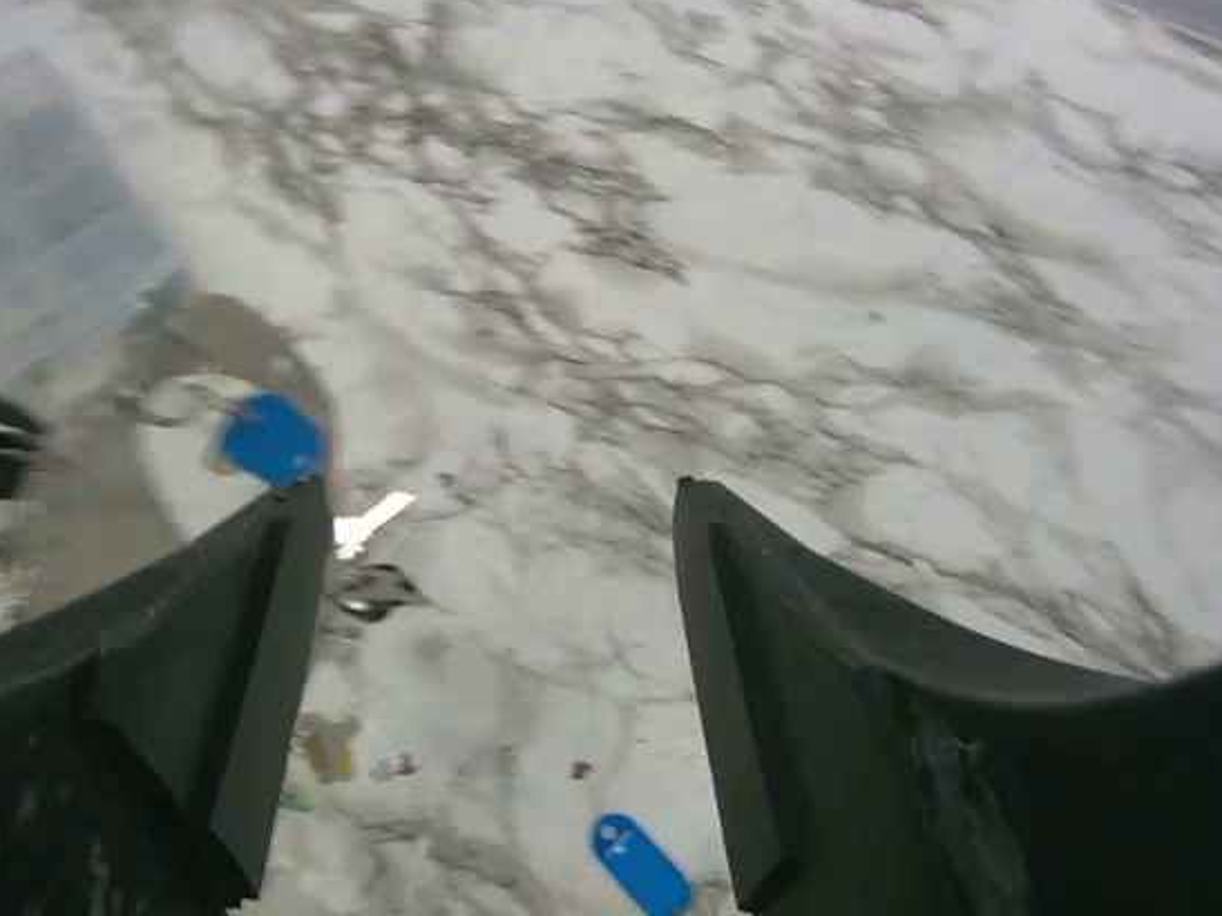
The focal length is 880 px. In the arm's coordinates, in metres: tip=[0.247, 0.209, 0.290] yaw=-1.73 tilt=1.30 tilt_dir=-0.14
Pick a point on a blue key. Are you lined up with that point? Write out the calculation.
Blue key: pixel (626, 850)
Going straight down, the gripper lands at: (572, 685)
Offset right in the picture ≈ 0.022 m
Offset up in the picture ≈ -0.069 m
Picture right, in the arm's axes = (cos(yaw), sin(yaw)) = (cos(-1.73), sin(-1.73)) = (-0.159, -0.987)
Picture up, in the arm's axes = (-sin(yaw), cos(yaw)) = (0.987, -0.159)
Move = offset right × picture right + offset up × picture up = 0.022 × (-0.159, -0.987) + (-0.069) × (0.987, -0.159) = (-0.072, -0.011) m
New position = tip + move = (0.247, 0.209) + (-0.072, -0.011) = (0.175, 0.198) m
Distance to move = √((-0.072)² + (-0.011)²) = 0.073 m
Lined up (within 0.02 m)? 0.073 ≥ 0.02, so no
